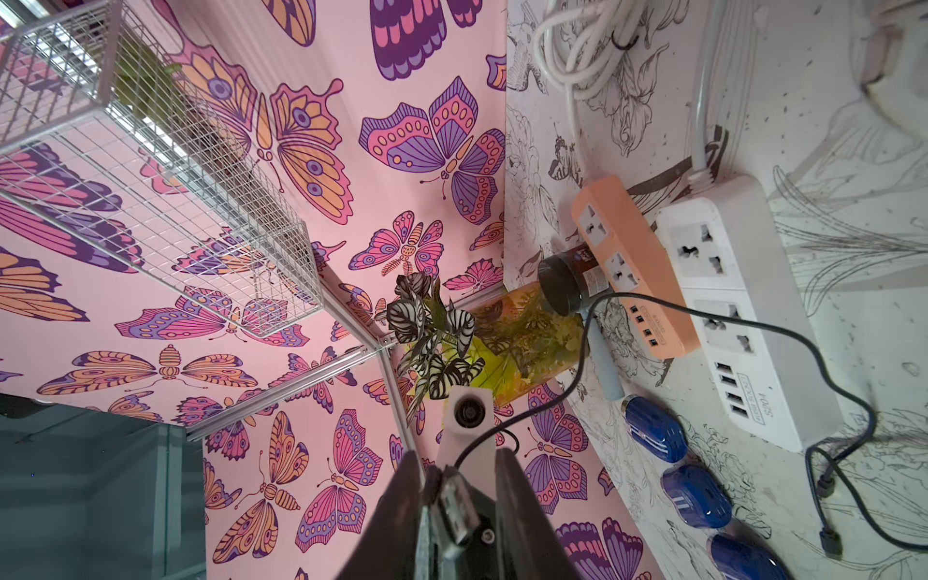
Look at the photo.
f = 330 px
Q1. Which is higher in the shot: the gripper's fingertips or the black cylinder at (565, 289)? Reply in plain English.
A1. In the shot, the black cylinder at (565, 289) appears higher than the gripper's fingertips.

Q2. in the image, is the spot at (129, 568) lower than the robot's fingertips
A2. Yes.

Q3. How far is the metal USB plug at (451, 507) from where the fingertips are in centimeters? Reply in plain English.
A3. That's about 4.3 centimetres.

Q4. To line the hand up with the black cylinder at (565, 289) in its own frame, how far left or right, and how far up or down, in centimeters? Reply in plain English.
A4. Move the gripper 12.0 centimetres right and 8.0 centimetres down.

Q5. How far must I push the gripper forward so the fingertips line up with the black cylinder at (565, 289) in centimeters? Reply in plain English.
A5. Something like 26.3 centimetres.

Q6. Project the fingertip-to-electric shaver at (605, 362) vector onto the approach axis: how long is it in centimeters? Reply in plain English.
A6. That'd be 28.3 centimetres.

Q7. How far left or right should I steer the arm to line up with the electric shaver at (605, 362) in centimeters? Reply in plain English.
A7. Approximately 19.6 centimetres right.

